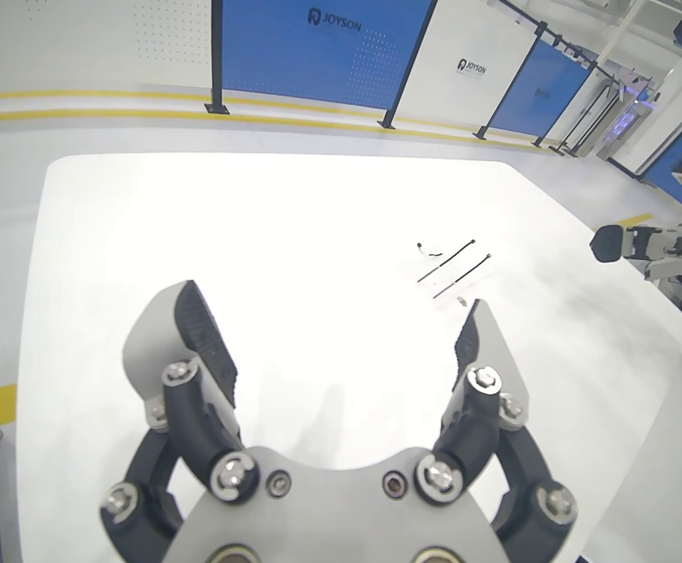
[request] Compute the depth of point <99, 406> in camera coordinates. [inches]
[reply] 6.9
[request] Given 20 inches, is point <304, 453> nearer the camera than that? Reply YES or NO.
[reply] YES
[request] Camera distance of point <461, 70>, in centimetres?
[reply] 238.9
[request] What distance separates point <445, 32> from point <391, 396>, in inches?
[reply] 112.4
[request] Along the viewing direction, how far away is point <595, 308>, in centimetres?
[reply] 43.1
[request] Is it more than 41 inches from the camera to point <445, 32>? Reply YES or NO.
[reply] YES
